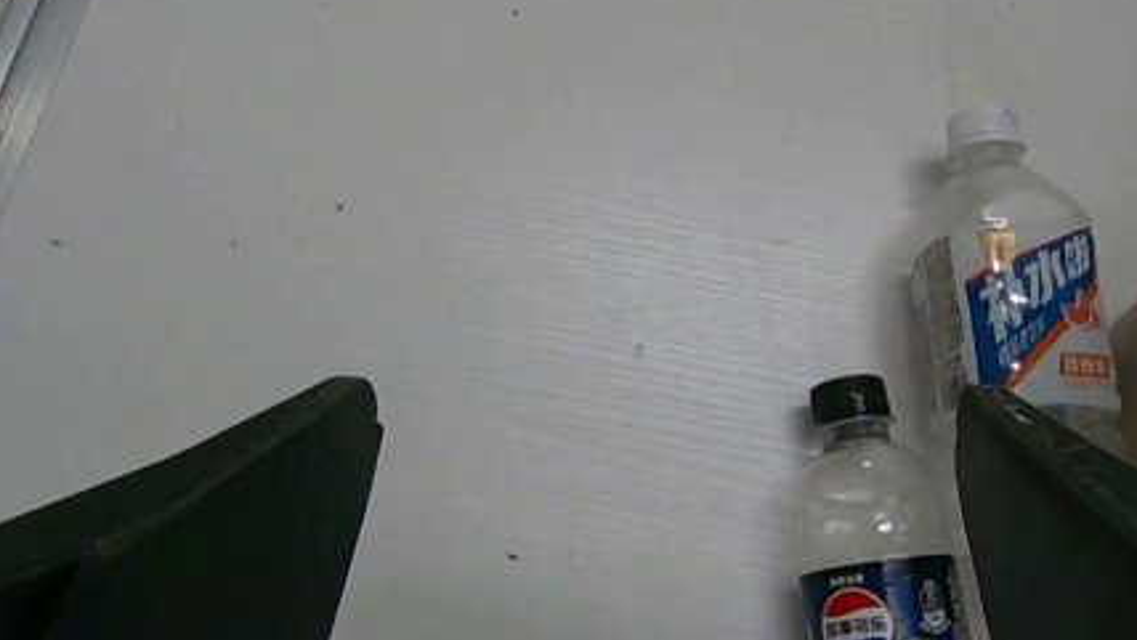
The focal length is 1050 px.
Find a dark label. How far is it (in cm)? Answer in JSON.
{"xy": [885, 622], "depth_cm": 35.4}
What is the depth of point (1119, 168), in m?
0.477
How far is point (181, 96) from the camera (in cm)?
42.8
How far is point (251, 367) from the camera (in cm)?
40.2
